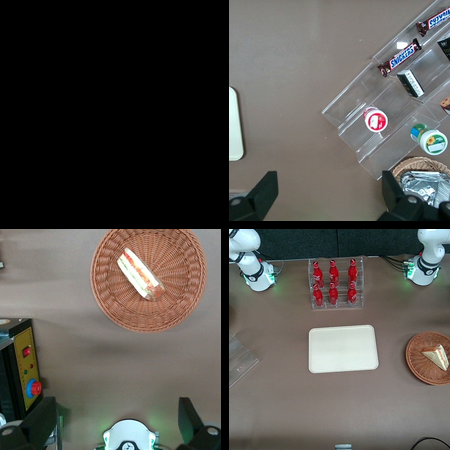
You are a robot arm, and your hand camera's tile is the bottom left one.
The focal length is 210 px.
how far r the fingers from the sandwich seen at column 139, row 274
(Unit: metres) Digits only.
0.373
